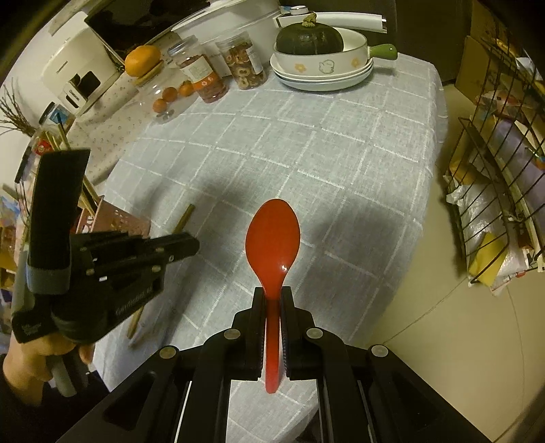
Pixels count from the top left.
Point column 272, row 301 — depth? A rough figure will do. 12 centimetres.
Report the depth value at point column 301, row 172. A rough figure will do. 23 centimetres.
Who's farther from the camera here, point column 318, row 181 or point column 110, row 171? Point column 110, row 171.
From where this photo was taken, how far away is point column 293, row 217? A rough figure will do. 13 centimetres.
Camera-to-point column 405, row 148 range? A rough figure will do. 20 centimetres.
I need the actual distance from point column 301, row 172 to point column 140, row 147, not the on-screen one. A rough figure will do. 39 centimetres.
Estimate the camera's range to point column 140, row 147. A rough figure will do. 38 centimetres.
